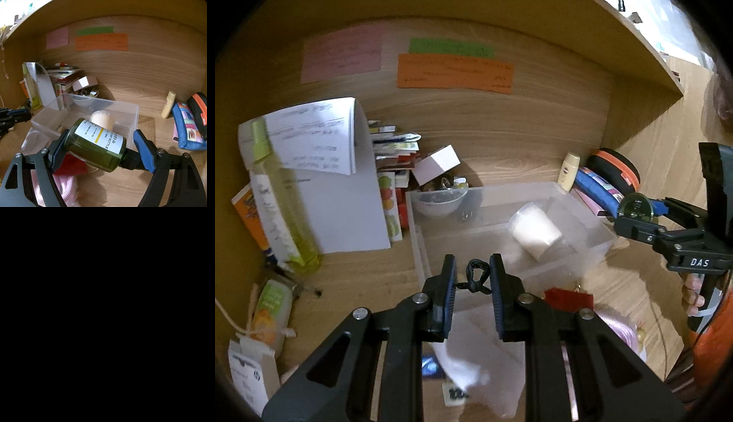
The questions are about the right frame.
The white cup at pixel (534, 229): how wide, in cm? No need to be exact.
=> 7
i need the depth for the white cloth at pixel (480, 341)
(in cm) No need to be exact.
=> 13
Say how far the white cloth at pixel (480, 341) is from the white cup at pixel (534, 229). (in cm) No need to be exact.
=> 16
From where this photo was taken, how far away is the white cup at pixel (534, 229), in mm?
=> 255
